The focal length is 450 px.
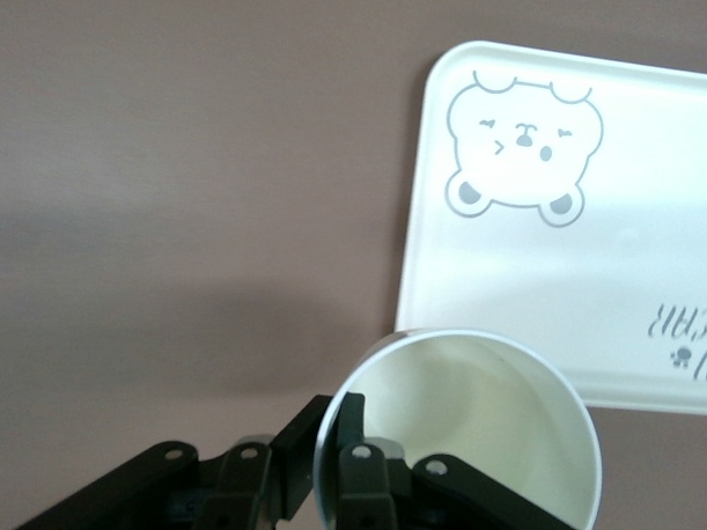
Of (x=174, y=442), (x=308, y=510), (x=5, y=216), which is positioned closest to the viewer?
(x=174, y=442)

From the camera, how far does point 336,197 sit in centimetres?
28.2

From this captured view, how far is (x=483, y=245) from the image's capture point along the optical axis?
0.291 m

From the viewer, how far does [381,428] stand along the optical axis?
7.78 inches

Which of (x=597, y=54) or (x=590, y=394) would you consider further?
(x=590, y=394)

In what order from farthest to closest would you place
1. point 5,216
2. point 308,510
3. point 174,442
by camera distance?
1. point 308,510
2. point 5,216
3. point 174,442

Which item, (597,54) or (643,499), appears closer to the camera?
(597,54)

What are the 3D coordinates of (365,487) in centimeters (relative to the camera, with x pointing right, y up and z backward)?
(0.3, -5.0, -10.0)

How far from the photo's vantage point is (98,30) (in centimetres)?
26.1

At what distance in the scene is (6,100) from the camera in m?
0.263

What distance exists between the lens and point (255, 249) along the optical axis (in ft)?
0.930

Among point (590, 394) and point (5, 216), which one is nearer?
point (5, 216)

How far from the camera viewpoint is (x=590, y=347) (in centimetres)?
30.6

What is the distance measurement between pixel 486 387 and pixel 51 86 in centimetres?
29.1

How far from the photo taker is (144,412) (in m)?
0.293

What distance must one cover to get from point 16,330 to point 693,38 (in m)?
0.469

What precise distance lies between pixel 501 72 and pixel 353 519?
270 millimetres

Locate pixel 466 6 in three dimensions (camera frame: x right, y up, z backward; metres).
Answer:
(0.070, 0.159, -0.272)

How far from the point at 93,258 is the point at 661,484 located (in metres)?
0.426

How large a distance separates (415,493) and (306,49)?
25.0cm

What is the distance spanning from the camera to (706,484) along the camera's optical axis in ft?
1.078

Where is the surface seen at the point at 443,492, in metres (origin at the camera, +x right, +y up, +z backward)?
(0.021, -0.052, -0.102)

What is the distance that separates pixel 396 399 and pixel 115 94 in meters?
0.237
